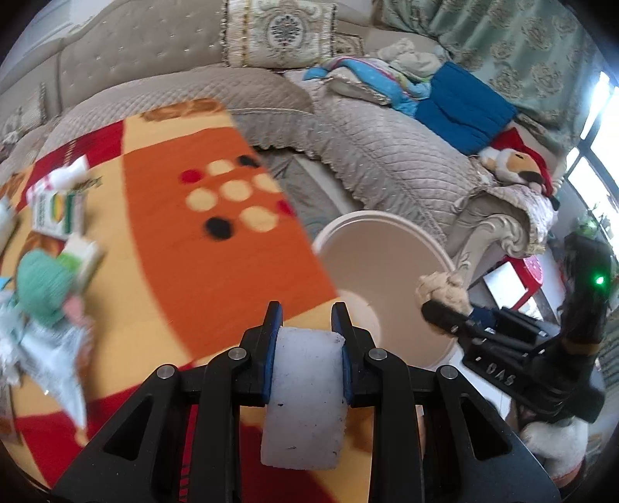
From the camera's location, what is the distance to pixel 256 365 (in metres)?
0.075

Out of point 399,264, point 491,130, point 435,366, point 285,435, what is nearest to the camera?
point 285,435

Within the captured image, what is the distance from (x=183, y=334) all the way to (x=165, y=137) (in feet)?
1.035

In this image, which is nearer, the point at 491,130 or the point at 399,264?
the point at 399,264

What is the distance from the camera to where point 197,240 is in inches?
8.14

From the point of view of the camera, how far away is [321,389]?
7.4 cm

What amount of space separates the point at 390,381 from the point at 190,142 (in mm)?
370

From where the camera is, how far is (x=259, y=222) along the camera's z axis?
0.232 m

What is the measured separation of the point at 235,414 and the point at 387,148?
2.749 ft

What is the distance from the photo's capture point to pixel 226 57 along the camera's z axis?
37.72 inches

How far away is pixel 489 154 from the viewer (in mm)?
715

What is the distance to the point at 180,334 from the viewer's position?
6.16 inches

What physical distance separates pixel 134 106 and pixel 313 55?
1.049 m

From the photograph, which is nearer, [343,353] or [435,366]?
[343,353]

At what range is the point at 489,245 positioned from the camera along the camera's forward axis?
536 mm

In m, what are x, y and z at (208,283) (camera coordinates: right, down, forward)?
(-0.081, 0.026, 0.186)

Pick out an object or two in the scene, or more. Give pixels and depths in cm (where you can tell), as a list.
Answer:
- white foam block (305, 398): 7.2 cm
- small box (58, 213)

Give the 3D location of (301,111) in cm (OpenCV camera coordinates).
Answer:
(-2.5, -66.3, 97.7)
